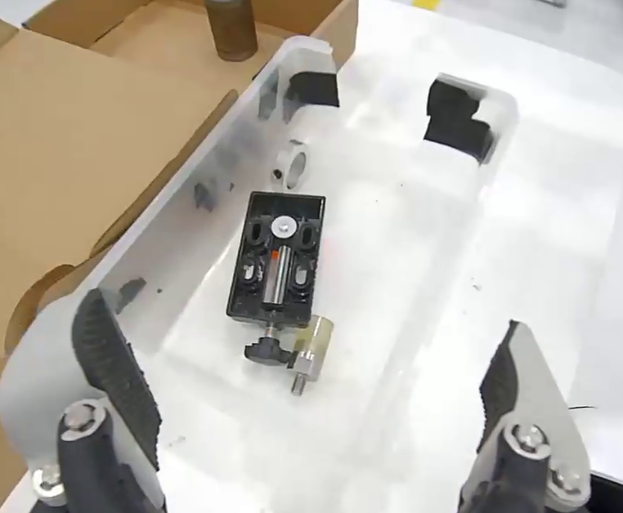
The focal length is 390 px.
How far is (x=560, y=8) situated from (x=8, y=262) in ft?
7.366

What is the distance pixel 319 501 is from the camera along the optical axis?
246 mm

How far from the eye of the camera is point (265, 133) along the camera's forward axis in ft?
1.185

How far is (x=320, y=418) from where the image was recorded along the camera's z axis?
0.275m

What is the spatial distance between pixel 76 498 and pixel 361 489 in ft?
0.766

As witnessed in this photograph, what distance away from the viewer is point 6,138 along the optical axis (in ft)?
1.179

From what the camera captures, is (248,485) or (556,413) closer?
(556,413)

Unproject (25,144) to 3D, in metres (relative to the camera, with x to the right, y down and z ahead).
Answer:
(-0.258, -0.102, 0.353)

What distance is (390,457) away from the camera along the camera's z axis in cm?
26.1

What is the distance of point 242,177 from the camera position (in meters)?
0.353

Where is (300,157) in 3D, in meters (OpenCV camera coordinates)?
(-0.010, -0.090, 0.371)

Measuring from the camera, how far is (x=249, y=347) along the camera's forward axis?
0.913 feet

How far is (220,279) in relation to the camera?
33.7cm

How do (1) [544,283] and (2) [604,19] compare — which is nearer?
(1) [544,283]

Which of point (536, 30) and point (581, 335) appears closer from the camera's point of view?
point (581, 335)

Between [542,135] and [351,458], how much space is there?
381 millimetres

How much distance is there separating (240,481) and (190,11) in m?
0.589
